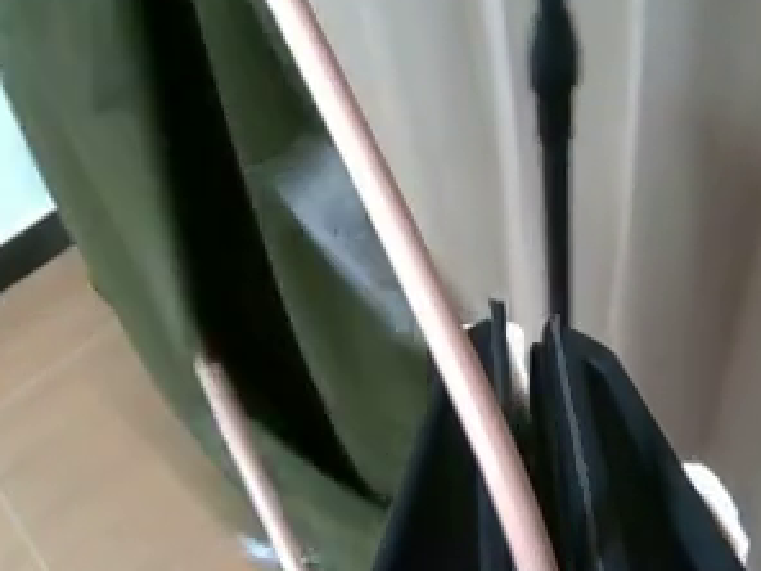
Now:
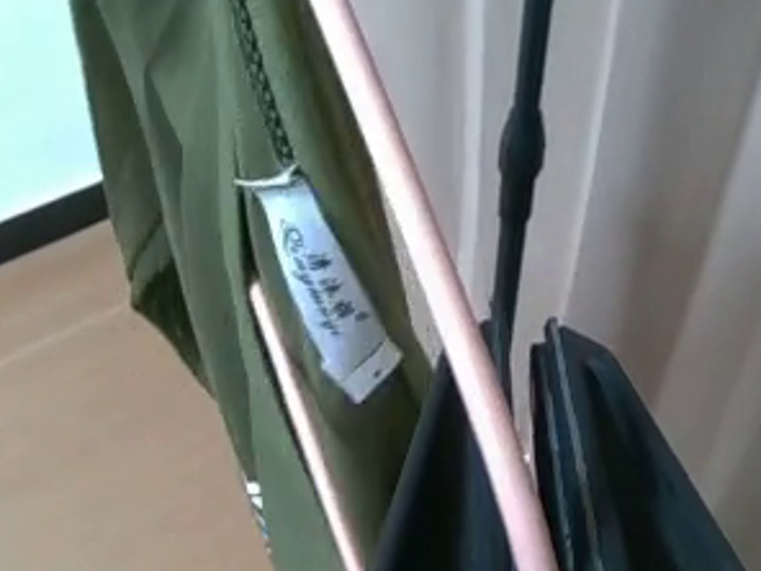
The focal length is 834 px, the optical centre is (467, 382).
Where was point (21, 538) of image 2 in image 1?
[109, 534]
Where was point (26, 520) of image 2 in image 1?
[111, 515]
